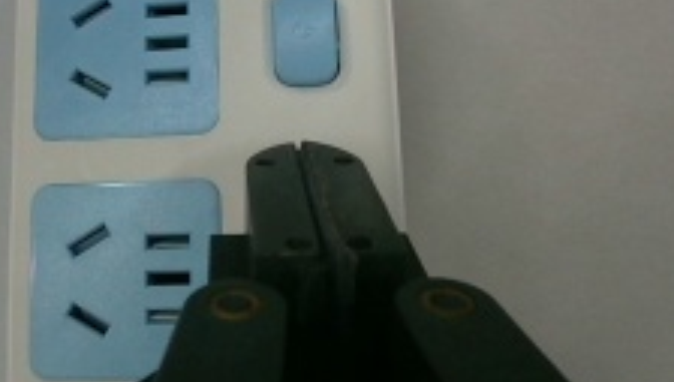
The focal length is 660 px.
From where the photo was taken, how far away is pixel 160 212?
0.376 ft

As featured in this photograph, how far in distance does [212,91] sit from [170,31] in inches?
0.56

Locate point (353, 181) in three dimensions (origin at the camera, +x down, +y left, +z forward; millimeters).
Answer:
(-1, -2, 90)

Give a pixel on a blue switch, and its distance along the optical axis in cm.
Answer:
(305, 31), 11.8 cm

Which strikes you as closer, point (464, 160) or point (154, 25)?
point (154, 25)

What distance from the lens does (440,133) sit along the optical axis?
0.147 m

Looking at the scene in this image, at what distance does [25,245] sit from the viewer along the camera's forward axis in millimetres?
114

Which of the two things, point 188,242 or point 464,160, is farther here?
point 464,160

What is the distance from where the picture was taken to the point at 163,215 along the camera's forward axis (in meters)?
0.115

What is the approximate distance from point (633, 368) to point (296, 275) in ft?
0.313

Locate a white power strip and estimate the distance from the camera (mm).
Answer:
(212, 94), 117 mm

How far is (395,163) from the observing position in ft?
0.391

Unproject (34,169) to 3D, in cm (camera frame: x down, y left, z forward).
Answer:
(-0.4, 5.6, 11.5)

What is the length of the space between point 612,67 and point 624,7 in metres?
0.014

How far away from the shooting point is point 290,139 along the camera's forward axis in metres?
0.117

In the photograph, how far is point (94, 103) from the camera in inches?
4.57

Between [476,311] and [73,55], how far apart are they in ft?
0.284

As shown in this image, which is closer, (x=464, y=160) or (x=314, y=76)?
(x=314, y=76)

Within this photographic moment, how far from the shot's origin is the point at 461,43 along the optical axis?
149mm
